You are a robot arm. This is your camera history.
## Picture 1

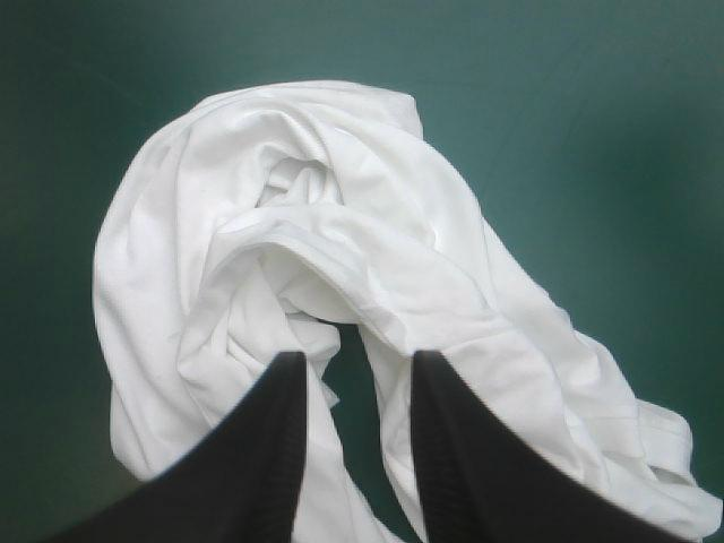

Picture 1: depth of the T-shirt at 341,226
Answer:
11.3 in
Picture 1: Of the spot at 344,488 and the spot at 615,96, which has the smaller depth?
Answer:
the spot at 344,488
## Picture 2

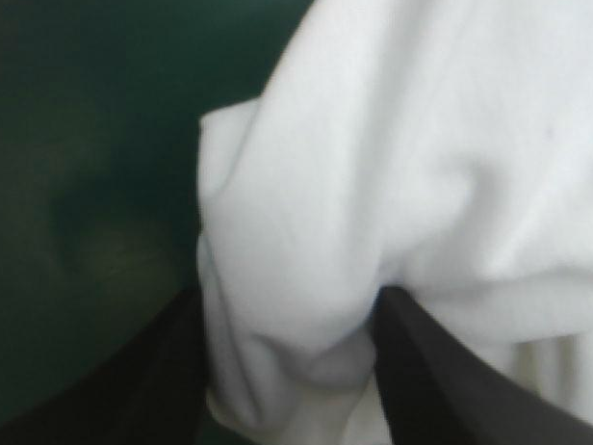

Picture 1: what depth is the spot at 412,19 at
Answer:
13.0 in
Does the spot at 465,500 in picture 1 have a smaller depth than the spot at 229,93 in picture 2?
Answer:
yes
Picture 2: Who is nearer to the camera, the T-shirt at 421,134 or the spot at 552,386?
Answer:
the T-shirt at 421,134
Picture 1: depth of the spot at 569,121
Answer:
12.7 in
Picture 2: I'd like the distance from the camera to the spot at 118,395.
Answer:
2.9 in
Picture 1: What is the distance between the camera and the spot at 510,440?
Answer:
3.3 in
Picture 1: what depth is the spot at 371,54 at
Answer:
12.9 in
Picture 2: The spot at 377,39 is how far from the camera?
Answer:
3.9 in
